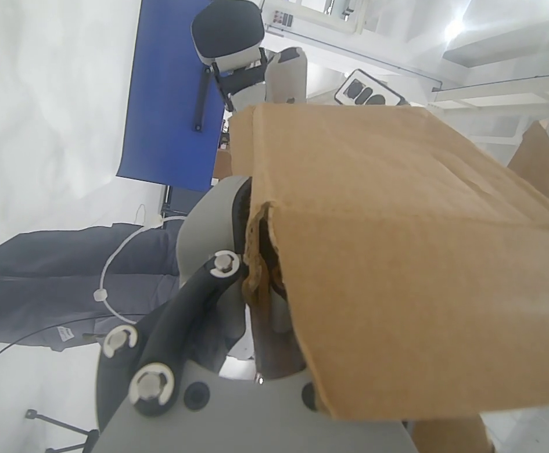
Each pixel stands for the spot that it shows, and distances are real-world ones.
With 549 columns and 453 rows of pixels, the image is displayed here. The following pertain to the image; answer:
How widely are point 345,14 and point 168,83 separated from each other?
6.611 meters

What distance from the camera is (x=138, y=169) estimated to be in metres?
0.576

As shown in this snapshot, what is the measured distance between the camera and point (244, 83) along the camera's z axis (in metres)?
0.225

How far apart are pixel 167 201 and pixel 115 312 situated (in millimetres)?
3488

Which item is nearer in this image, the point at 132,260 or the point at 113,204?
the point at 132,260

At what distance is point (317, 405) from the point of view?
0.062 metres

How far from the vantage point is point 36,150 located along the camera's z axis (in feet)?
0.828

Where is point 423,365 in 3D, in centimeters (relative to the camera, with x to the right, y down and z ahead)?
(3.4, 3.2, 6.7)

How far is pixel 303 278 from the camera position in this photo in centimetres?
7.4

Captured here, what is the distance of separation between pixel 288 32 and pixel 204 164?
18.394 feet

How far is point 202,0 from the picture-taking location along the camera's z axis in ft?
1.659

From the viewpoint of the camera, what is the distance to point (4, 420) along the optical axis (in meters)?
1.251

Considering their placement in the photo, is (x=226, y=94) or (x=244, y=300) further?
(x=226, y=94)

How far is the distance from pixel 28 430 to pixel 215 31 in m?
2.286

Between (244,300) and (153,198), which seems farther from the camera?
(153,198)

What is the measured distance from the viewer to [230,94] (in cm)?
22.7

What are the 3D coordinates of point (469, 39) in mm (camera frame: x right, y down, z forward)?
(3254, -3099, 4339)
